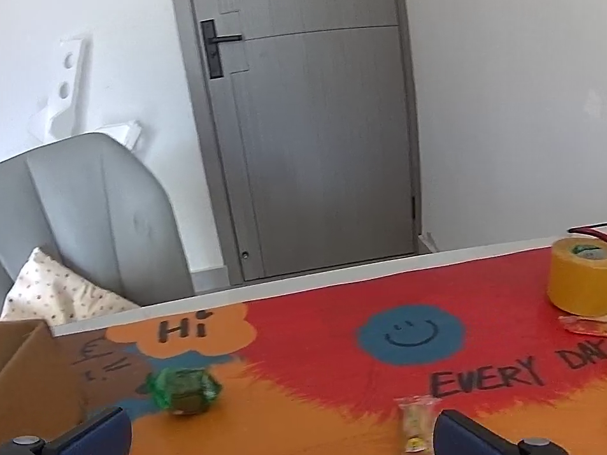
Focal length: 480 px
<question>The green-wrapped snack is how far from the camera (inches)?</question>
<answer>13.0 inches</answer>
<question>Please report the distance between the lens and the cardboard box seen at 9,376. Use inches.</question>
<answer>9.9 inches</answer>
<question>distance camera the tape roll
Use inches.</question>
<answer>13.9 inches</answer>
